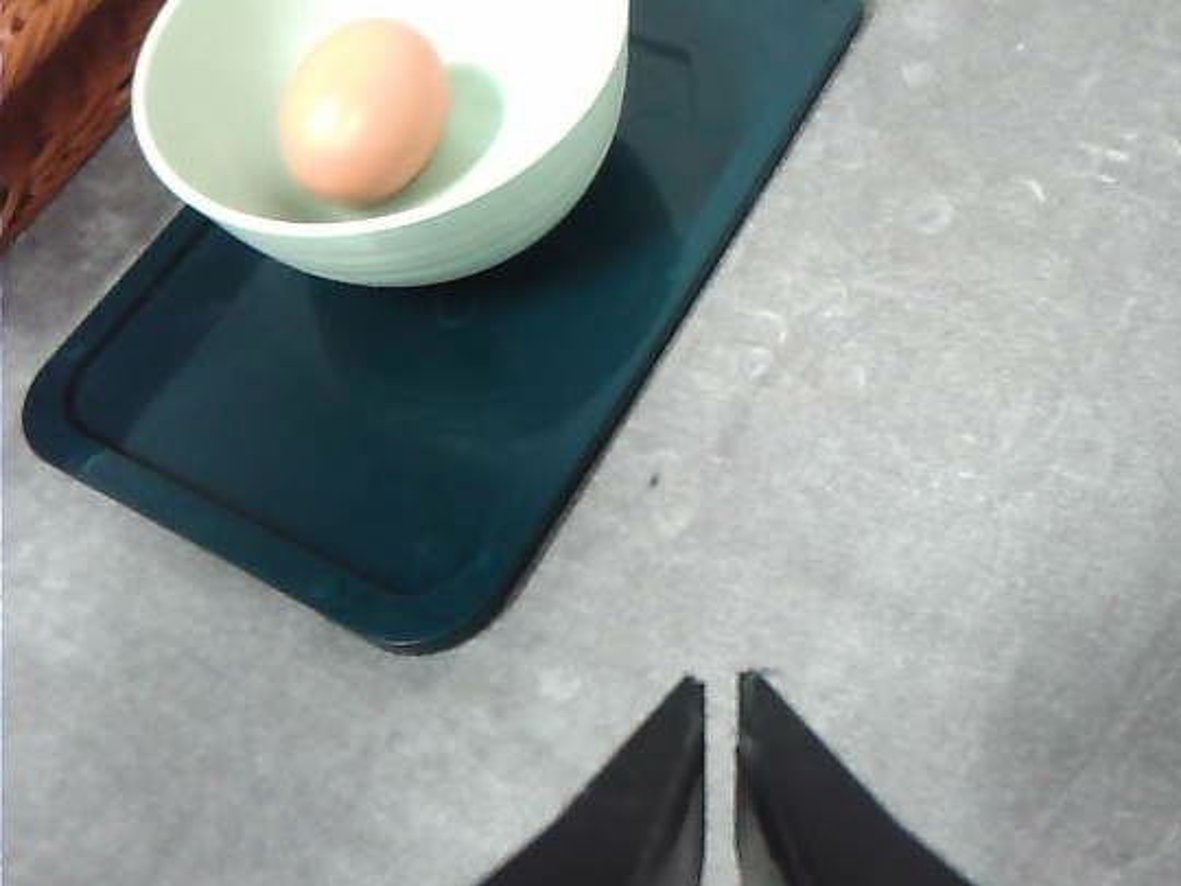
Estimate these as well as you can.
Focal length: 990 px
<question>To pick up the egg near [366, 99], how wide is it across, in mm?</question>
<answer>55 millimeters</answer>
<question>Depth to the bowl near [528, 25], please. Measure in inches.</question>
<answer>11.9 inches</answer>
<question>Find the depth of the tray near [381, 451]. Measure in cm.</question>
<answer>27.6 centimeters</answer>
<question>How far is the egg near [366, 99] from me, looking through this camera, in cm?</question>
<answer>28.0 centimeters</answer>
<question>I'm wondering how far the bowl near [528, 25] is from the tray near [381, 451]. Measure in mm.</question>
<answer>137 millimeters</answer>
